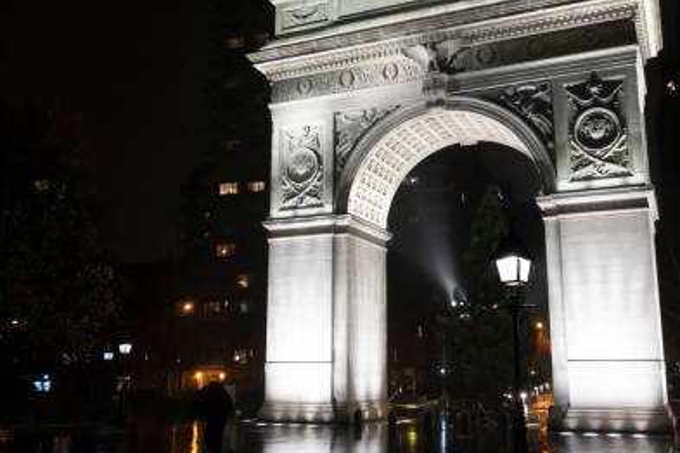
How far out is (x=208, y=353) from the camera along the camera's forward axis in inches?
2365

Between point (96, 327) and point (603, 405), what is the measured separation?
16957 mm

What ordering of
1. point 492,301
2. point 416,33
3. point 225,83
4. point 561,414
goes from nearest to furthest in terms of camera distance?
point 561,414 → point 416,33 → point 492,301 → point 225,83

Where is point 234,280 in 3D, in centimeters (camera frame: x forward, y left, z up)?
(6350, 902, -465)

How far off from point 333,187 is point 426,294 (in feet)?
153

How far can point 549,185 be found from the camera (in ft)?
68.5

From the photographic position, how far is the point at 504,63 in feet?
72.8

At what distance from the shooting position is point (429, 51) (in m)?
22.8

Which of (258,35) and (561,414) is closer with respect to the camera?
(561,414)

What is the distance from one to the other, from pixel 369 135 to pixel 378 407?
8.92 meters

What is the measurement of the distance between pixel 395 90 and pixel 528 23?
15.0ft

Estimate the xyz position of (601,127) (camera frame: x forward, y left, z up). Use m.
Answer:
(20.45, -7.34, 2.80)

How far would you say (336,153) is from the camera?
2407cm

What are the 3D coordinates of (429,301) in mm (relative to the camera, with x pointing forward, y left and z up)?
(67707, -8289, -6917)

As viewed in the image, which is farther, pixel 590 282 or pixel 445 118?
pixel 445 118

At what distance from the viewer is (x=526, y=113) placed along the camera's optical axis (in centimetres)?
2156

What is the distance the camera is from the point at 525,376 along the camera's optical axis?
30.4 m

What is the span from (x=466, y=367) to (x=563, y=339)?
33.1 feet

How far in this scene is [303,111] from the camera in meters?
24.8

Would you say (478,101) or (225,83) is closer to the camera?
(478,101)

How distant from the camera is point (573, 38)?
21.4 meters

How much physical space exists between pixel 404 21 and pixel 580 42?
17.9 ft

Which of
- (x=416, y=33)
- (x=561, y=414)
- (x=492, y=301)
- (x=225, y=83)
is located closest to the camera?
(x=561, y=414)
